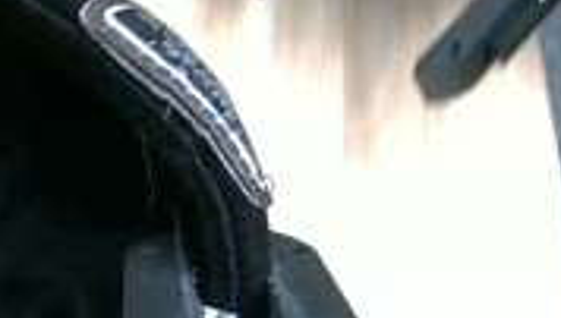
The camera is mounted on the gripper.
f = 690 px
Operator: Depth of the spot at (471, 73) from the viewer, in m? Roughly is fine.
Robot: approximately 0.21 meters
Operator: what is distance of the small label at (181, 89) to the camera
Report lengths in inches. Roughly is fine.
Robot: approximately 3 inches
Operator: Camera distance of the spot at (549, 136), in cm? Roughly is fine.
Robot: approximately 28 centimeters
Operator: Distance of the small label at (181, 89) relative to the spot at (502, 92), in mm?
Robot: approximately 223 millimeters
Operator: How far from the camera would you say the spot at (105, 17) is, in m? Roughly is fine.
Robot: approximately 0.08 meters
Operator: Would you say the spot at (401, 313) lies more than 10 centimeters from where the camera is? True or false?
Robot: true
